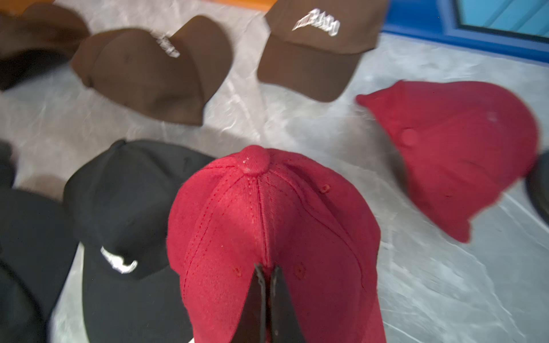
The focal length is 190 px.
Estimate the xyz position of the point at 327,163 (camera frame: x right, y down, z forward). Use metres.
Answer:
(0.084, -0.005, 0.274)

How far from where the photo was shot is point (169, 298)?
218mm

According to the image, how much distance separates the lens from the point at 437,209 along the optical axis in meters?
0.190

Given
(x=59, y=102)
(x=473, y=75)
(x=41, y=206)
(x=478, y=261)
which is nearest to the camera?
(x=478, y=261)

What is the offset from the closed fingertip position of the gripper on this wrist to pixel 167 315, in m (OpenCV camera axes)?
(-0.112, 0.102, 0.118)

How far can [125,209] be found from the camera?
0.591 feet

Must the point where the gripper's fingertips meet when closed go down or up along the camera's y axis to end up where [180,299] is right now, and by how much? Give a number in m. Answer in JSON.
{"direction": "down", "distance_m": 0.089}

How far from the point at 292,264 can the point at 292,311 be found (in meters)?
0.022

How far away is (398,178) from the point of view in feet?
0.849

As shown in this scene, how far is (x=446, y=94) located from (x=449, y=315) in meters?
0.214

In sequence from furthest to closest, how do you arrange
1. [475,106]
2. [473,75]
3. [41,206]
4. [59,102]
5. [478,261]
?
1. [59,102]
2. [473,75]
3. [41,206]
4. [478,261]
5. [475,106]

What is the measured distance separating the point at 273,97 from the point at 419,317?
323 millimetres

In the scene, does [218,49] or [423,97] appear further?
[218,49]

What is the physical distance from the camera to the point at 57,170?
1.013 ft

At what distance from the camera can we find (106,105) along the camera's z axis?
13.61 inches

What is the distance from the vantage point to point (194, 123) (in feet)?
1.004

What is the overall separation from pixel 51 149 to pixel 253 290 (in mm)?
443

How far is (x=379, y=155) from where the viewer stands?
0.272 m

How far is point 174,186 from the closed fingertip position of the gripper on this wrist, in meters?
0.137

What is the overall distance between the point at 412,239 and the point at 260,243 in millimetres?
236

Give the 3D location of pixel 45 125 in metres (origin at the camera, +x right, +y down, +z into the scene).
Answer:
(-0.397, -0.069, 0.342)

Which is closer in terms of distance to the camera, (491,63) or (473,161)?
(473,161)

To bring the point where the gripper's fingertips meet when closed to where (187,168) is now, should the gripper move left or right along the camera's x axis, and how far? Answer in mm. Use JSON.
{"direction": "left", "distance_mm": 84}

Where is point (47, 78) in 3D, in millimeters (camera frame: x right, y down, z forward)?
(-441, -165, 383)

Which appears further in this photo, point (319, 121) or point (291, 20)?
point (291, 20)

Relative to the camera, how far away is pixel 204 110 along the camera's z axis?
323mm

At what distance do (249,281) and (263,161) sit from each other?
0.182 ft
